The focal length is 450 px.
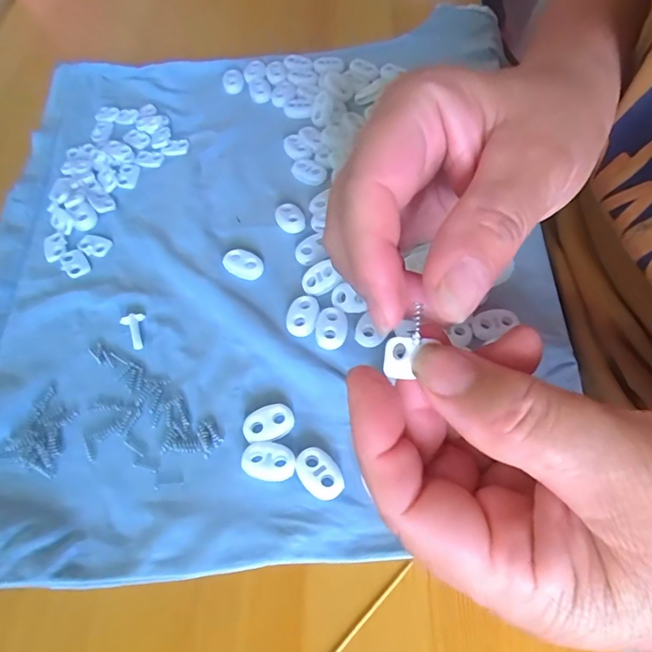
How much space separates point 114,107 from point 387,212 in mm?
278

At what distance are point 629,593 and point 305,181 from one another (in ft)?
0.779

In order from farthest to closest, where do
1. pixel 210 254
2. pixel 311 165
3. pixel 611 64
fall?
1. pixel 311 165
2. pixel 210 254
3. pixel 611 64

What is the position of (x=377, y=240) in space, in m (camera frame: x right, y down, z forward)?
(0.014, -0.024, 0.124)

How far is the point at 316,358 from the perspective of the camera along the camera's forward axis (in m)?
0.211

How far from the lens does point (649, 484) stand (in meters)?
0.098

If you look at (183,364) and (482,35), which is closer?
(183,364)

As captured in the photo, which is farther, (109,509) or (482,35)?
(482,35)

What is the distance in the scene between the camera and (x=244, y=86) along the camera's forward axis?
320mm

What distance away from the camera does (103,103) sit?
0.321m

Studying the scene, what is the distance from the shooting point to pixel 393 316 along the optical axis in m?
0.126

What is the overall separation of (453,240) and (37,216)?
10.12 inches

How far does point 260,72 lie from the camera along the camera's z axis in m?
0.320

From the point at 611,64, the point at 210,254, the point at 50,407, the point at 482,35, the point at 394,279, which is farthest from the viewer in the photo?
the point at 482,35

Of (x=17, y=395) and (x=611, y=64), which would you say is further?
(x=17, y=395)

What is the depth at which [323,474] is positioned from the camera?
0.182m

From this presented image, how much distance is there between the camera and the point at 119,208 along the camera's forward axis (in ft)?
0.882

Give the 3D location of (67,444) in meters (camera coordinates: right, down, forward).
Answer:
(-0.115, 0.053, 0.199)

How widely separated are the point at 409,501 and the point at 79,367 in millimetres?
176

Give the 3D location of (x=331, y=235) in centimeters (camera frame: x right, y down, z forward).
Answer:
(0.2, -3.0, 14.8)

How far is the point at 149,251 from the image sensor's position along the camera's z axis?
0.247m

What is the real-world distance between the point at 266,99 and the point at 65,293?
0.184 m
